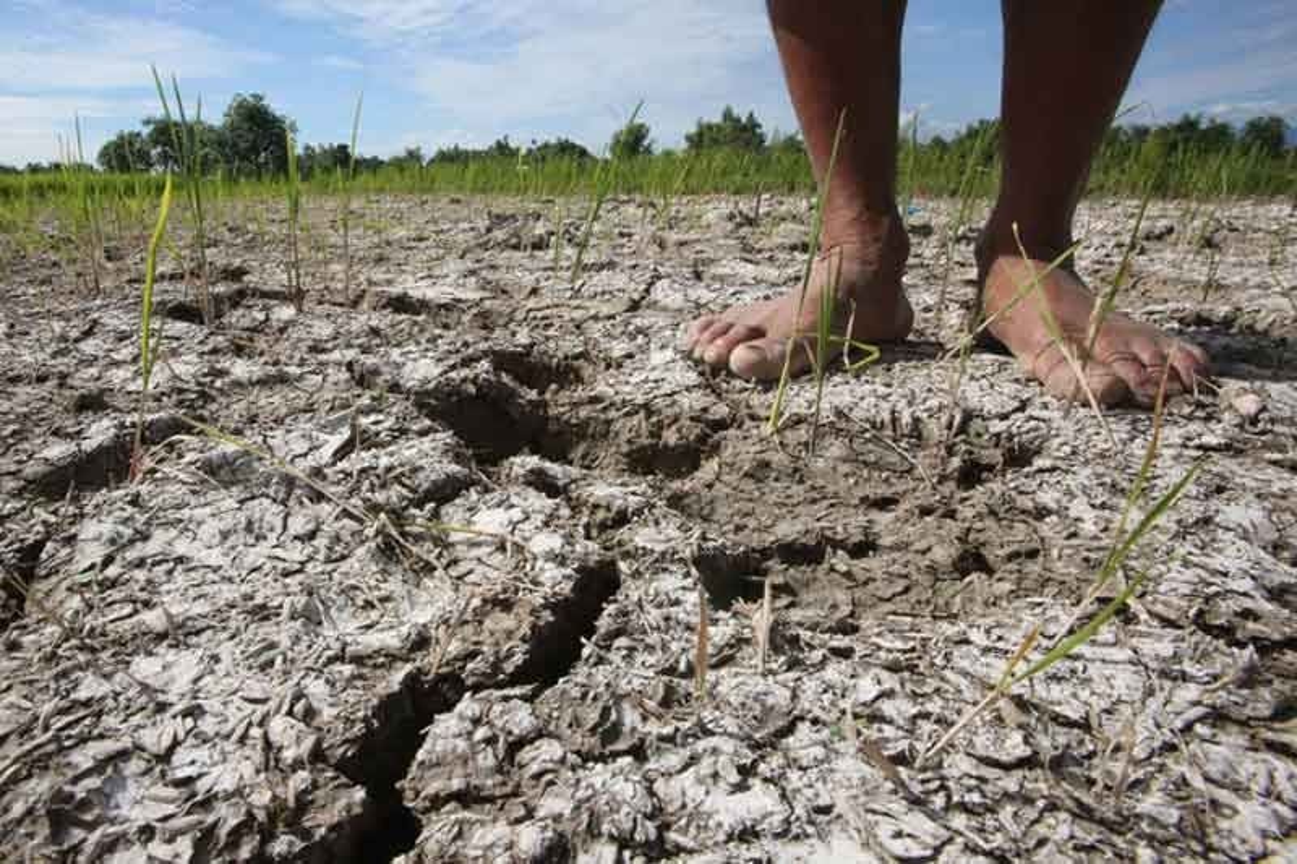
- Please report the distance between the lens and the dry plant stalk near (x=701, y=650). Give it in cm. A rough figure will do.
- 41 centimetres.
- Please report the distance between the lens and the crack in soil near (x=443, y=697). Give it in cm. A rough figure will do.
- 44 centimetres.
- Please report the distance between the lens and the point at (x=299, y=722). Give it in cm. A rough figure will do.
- 41 centimetres.
